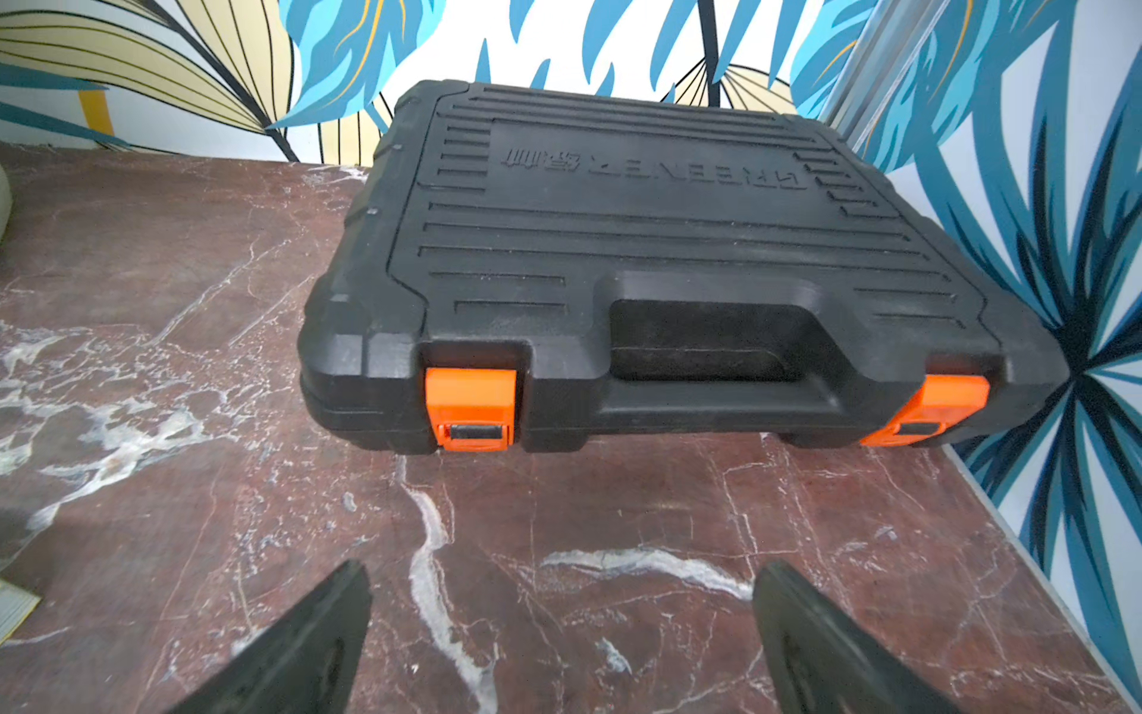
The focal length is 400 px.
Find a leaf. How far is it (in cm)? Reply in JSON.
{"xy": [85, 48], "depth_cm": 32.1}
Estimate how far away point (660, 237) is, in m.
0.219
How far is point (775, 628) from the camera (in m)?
0.088
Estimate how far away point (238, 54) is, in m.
0.333
